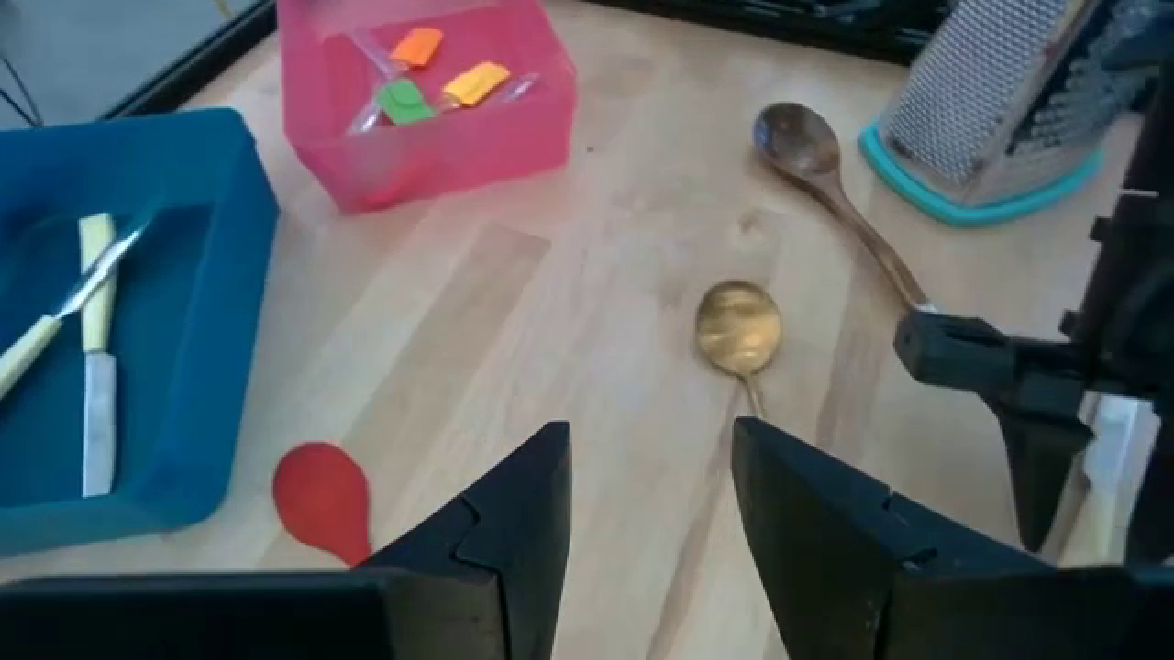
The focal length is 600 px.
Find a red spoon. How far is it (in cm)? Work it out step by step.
Location: (320, 483)
Opposite edges: (278, 507), (368, 502)
Size in pixels = √((368 − 278)² + (507 − 502)²) = 90 px
Physical size ≈ 4.5 cm
Depth = focal length × physical size ÷ size in pixels = 600 × 4.5 ÷ 90 = 30.0 cm
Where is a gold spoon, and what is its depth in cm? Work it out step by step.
Location: (740, 319)
Opposite edges: (695, 337), (772, 354)
Size in pixels = √((772 − 695)² + (354 − 337)²) = 79 px
Physical size ≈ 4.3 cm
Depth = focal length × physical size ÷ size in pixels = 600 × 4.3 ÷ 79 = 32.7 cm
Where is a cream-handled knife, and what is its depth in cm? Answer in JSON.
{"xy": [96, 228], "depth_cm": 38.6}
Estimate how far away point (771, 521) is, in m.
0.088
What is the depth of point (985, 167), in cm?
36.2
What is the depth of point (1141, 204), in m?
0.218
